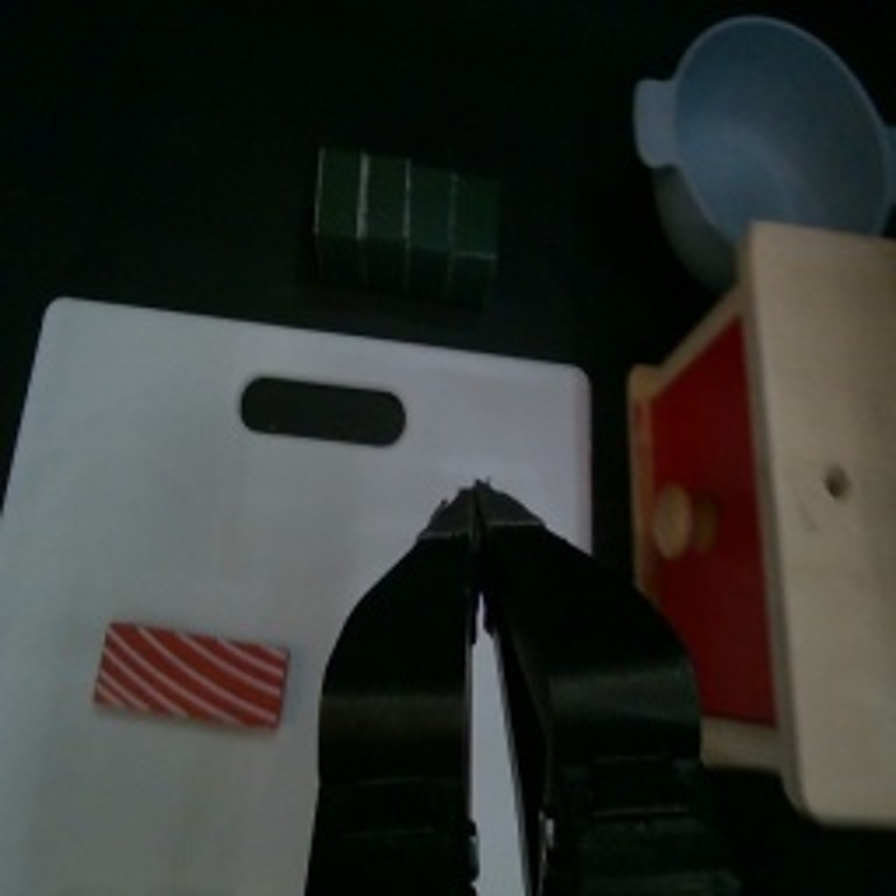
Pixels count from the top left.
distance from the white cutting board near (x=211, y=460) to the blue bowl near (x=771, y=124)? Measure in centimetres. No need to be exact.
31
How long does the salmon measure from end to end? Measure in centimetres. No need to be exact.
7
What is the depth value of the blue bowl? Measure in centimetres. No need to be exact.
29
